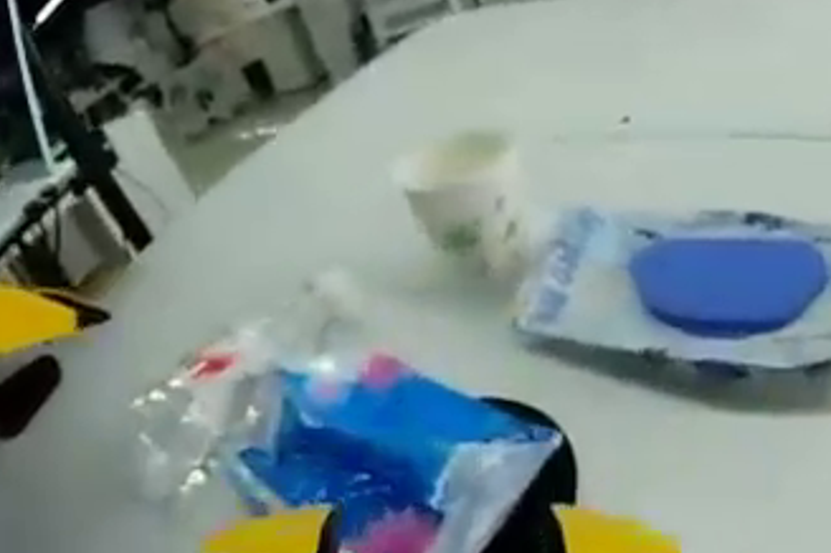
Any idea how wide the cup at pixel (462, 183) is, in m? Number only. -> 0.060
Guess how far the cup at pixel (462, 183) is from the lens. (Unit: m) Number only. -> 0.277
